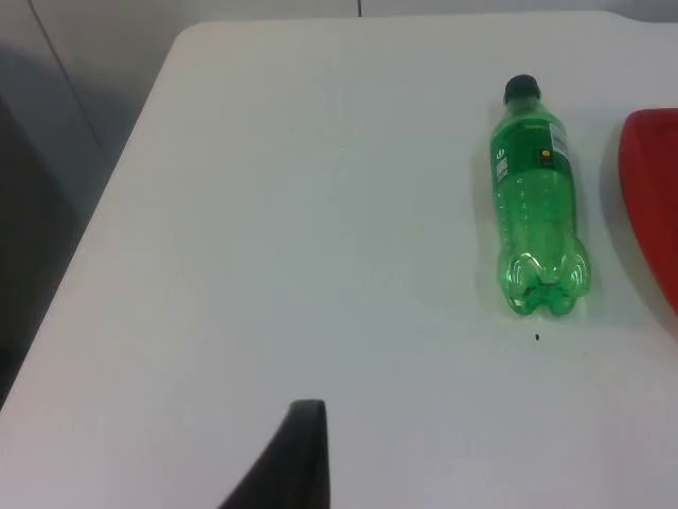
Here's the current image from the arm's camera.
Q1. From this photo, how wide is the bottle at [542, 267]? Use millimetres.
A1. The physical width of the bottle at [542, 267] comes out to 58 millimetres.

